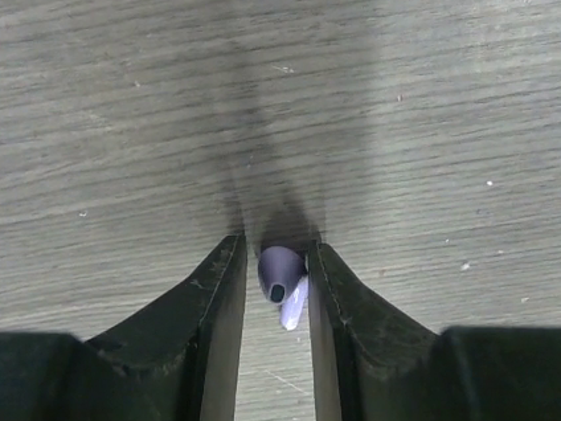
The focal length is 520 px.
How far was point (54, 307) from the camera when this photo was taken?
16.3 centimetres

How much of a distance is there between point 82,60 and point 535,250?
5.38 inches

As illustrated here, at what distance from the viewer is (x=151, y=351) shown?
7.2 centimetres

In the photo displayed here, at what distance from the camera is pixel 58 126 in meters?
0.128

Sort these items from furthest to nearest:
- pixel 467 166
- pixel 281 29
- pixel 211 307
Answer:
pixel 467 166 > pixel 281 29 > pixel 211 307

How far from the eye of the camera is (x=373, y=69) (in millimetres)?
122

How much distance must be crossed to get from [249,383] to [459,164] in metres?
0.106

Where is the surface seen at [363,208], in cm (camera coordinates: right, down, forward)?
(2.3, -0.1, 14.5)

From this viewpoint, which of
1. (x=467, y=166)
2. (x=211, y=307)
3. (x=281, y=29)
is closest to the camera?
(x=211, y=307)

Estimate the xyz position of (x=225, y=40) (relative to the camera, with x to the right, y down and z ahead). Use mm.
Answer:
(-13, -39, 117)

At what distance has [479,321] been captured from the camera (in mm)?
172

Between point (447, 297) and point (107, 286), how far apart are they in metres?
0.106

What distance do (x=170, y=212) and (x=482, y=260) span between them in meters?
0.094

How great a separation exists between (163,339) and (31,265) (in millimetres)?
95

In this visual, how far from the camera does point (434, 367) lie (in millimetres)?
40

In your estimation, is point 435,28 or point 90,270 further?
point 90,270

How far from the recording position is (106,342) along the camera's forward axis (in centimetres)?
7.6

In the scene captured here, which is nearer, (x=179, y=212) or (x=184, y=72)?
(x=184, y=72)

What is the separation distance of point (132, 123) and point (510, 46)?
0.093 m

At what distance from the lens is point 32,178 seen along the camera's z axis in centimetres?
13.6

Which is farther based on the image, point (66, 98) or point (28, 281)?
point (28, 281)

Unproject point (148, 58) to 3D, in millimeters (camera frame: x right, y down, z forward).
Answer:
(-31, -35, 119)

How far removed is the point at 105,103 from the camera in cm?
12.5
